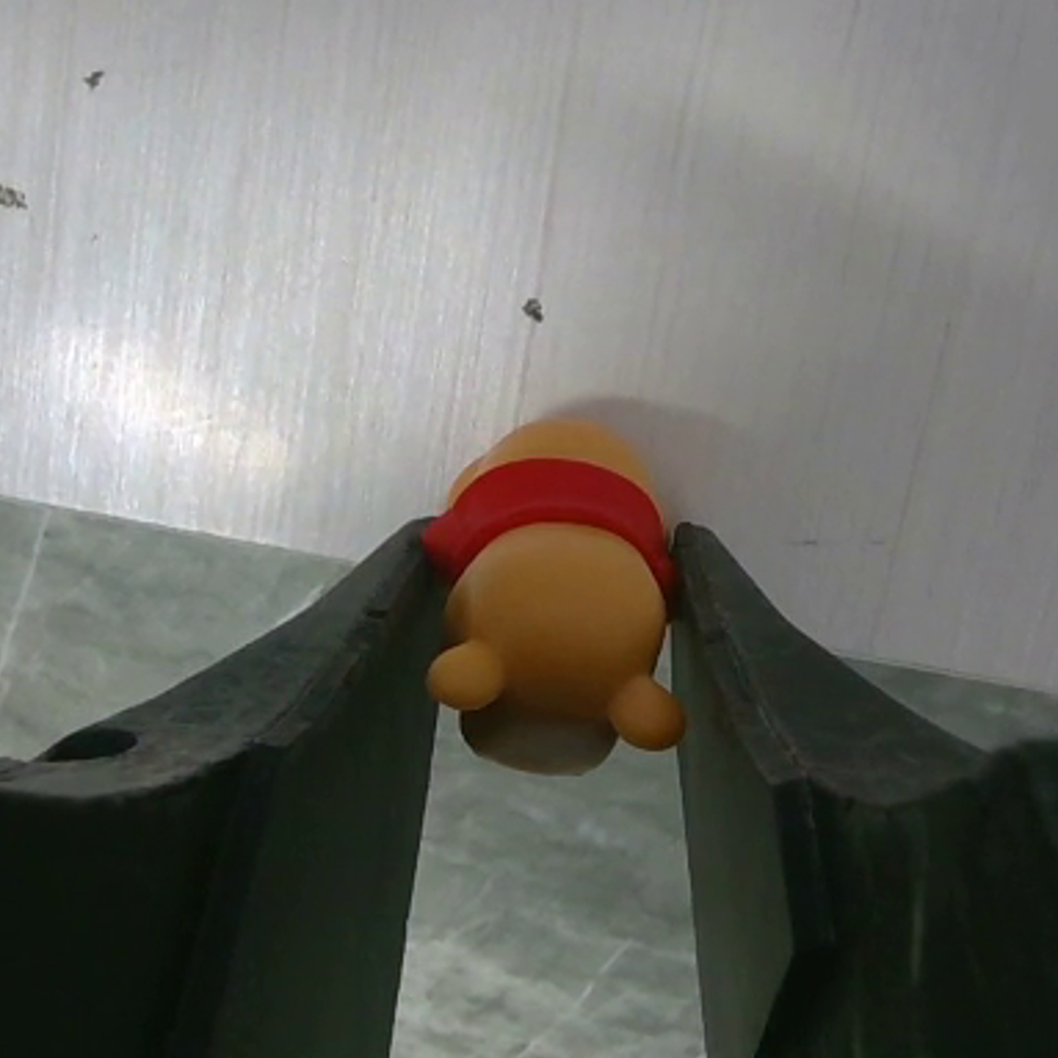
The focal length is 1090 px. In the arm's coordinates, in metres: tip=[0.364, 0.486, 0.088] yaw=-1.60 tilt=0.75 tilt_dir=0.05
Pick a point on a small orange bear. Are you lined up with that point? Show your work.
Small orange bear: at (551, 589)
Where the gripper would land if lowered straight down: (556, 551)
Error right in the picture ≈ 0.004 m
Error up in the picture ≈ 0.004 m
Picture right, in the arm's axes = (cos(yaw), sin(yaw)) = (cos(-1.60), sin(-1.60)) = (-0.029, -1.000)
Picture up, in the arm's axes = (-sin(yaw), cos(yaw)) = (1.000, -0.029)
Move = error right · picture right + error up · picture up = 0.004 · (-0.029, -1.000) + 0.004 · (1.000, -0.029) = (0.004, -0.004) m
Target = tip + move = (0.364, 0.486) + (0.004, -0.004) = (0.368, 0.482) m
Length of the move = √(0.004² + (-0.004)²) = 0.006 m
Lined up (within 0.02 m)? 0.006 < 0.02, so yes
